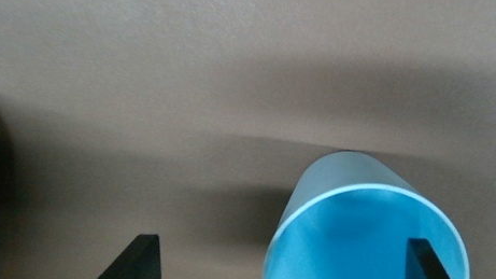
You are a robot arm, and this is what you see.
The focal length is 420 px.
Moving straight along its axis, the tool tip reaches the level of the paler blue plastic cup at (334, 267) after 4.7 cm.
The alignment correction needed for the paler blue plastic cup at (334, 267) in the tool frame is 2.3 cm right and 2.7 cm down.
